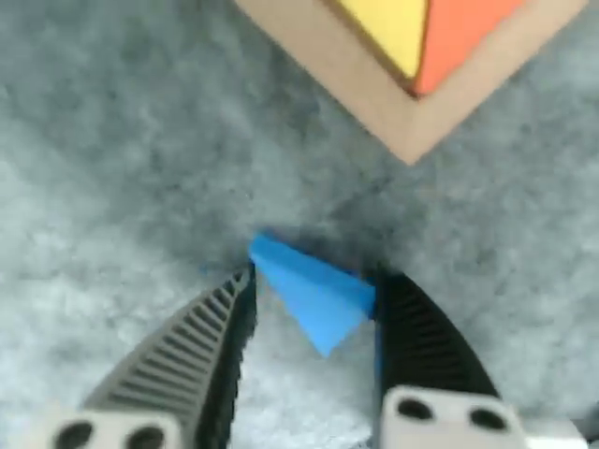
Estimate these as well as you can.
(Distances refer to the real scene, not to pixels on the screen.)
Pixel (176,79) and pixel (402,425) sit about 3 in from each other.
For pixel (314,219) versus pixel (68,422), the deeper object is pixel (314,219).
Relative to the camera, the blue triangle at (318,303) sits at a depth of 4 in.
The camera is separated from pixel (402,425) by 3 in.
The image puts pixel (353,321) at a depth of 5 in.
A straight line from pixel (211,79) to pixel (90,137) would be 1 in long.
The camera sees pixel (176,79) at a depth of 3 in.
